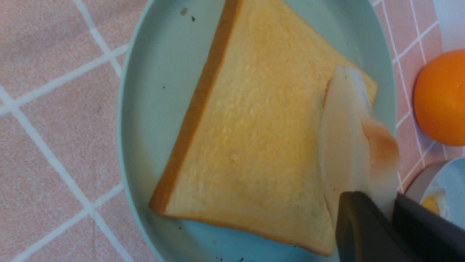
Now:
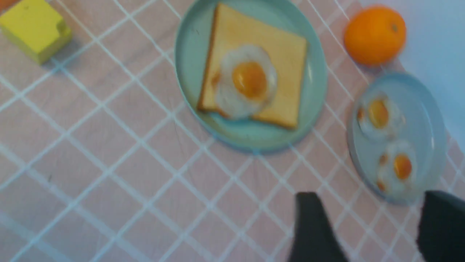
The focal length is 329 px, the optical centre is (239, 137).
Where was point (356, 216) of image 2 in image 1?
out of view
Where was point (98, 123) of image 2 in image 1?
out of view
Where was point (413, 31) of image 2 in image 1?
out of view
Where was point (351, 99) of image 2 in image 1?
[398, 187]
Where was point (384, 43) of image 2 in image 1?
out of view
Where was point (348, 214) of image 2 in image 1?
out of view
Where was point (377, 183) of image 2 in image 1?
out of view
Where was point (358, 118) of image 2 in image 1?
hidden
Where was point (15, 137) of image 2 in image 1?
out of view
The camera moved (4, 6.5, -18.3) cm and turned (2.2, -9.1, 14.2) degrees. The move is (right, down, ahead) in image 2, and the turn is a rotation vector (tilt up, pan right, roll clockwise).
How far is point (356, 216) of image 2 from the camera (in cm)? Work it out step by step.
In image 1: out of view, so can't triangulate
Estimated depth ≈ 42.7 cm
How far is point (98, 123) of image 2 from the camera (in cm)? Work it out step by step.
In image 1: out of view, so can't triangulate
Estimated depth ≈ 29.9 cm
